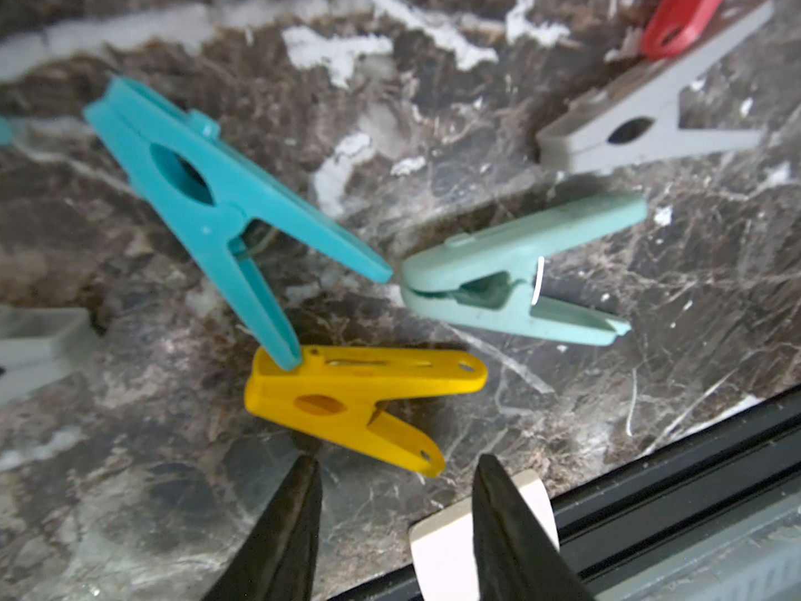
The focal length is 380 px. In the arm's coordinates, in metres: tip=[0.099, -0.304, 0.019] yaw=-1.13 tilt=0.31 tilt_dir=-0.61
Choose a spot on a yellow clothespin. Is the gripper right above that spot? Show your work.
Yellow clothespin: pixel (344, 395)
Spot straight below the gripper: (394, 478)
Gap right in the picture ~ -0.012 m
Gap up in the picture ~ 0.027 m
Picture right, in the arm's axes = (cos(yaw), sin(yaw)) = (cos(-1.13), sin(-1.13)) = (0.427, -0.904)
Picture up, in the arm's axes = (-sin(yaw), cos(yaw)) = (0.904, 0.427)
Move = gap right * picture right + gap up * picture up = -0.012 * (0.427, -0.904) + 0.027 * (0.904, 0.427) = (0.019, 0.022) m
Goal = tip + move = (0.099, -0.304) + (0.019, 0.022) = (0.118, -0.282) m
Distance to move = sqrt(0.019**2 + 0.022**2) = 0.029 m
Lined up (within 0.02 m)? 0.029 >= 0.02, so no
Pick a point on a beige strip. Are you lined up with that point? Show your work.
Beige strip: pixel (447, 552)
Spot straight below the gripper: (394, 478)
Gap right in the picture ~ 0.020 m
Gap up in the picture ~ -0.042 m
Picture right, in the arm's axes = (cos(yaw), sin(yaw)) = (cos(-1.13), sin(-1.13)) = (0.427, -0.904)
Picture up, in the arm's axes = (-sin(yaw), cos(yaw)) = (0.904, 0.427)
Move = gap right * picture right + gap up * picture up = 0.020 * (0.427, -0.904) + (-0.042) * (0.904, 0.427) = (-0.029, -0.036) m
Goal = tip + move = (0.099, -0.304) + (-0.029, -0.036) = (0.070, -0.340) m
Distance to move = sqrt((-0.029)**2 + (-0.036)**2) = 0.046 m
Lined up (within 0.02 m)? 0.046 >= 0.02, so no
